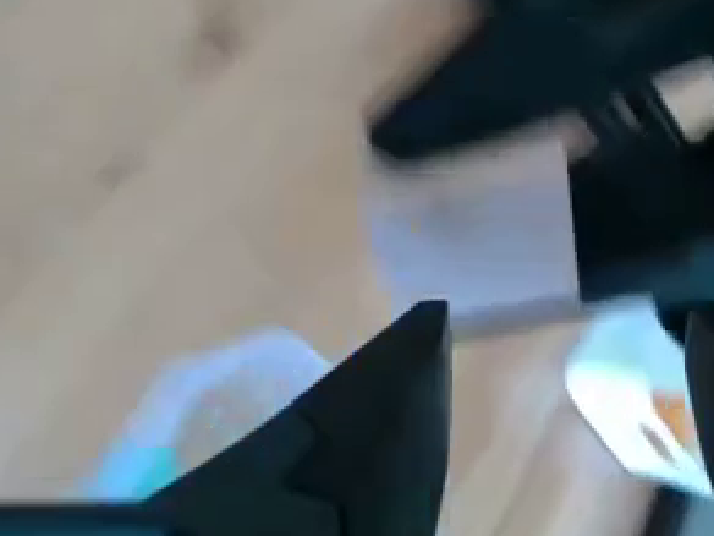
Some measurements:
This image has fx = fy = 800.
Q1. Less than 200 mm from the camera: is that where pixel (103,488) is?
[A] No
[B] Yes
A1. [A] No

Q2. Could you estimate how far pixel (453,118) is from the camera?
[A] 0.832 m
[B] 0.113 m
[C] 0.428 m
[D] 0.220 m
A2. [B] 0.113 m

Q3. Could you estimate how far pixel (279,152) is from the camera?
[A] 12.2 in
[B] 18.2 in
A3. [B] 18.2 in

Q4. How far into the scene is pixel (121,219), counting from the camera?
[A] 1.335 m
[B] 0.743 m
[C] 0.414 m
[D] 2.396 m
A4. [C] 0.414 m

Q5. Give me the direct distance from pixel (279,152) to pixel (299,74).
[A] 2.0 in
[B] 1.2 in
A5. [A] 2.0 in

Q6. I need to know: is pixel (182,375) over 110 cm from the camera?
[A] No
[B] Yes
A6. [A] No

